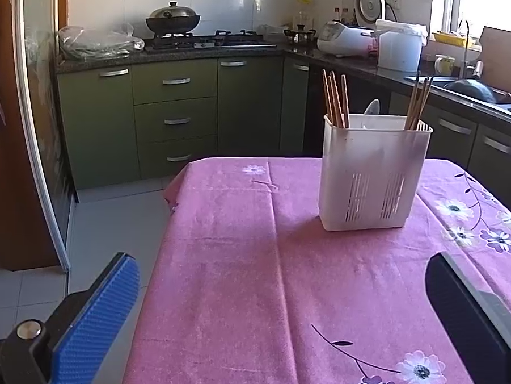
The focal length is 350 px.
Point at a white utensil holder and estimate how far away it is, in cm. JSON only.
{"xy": [371, 161], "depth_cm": 44.4}
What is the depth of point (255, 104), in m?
2.024
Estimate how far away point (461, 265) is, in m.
0.419
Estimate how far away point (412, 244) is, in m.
0.466
